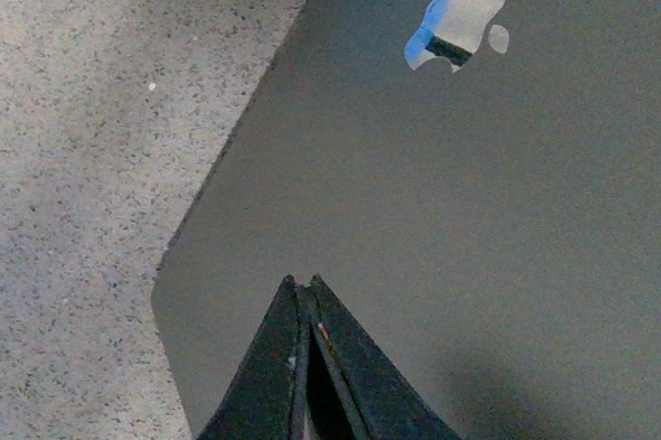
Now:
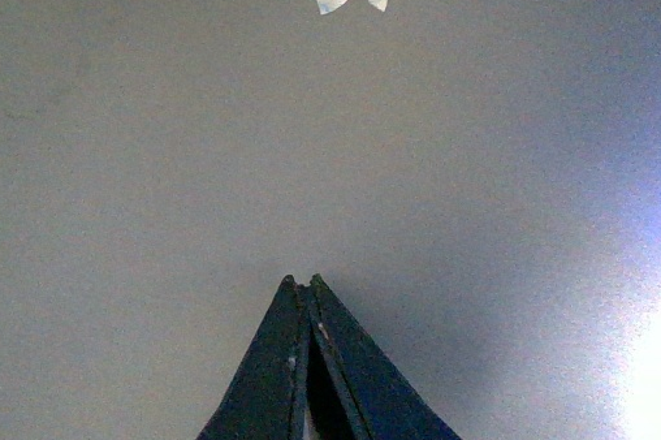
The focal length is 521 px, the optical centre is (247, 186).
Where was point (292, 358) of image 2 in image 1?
on the gripper
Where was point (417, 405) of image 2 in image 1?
on the gripper
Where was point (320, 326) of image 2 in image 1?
on the gripper
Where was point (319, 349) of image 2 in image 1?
on the gripper
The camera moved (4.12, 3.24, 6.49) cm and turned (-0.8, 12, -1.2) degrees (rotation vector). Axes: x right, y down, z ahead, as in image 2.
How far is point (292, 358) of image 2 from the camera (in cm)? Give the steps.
Match in image 1: it moves with the camera, so can't triangulate
Estimated depth: about 7.4 cm
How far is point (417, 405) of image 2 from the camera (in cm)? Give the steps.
Match in image 1: it moves with the camera, so can't triangulate
Estimated depth: about 6.7 cm
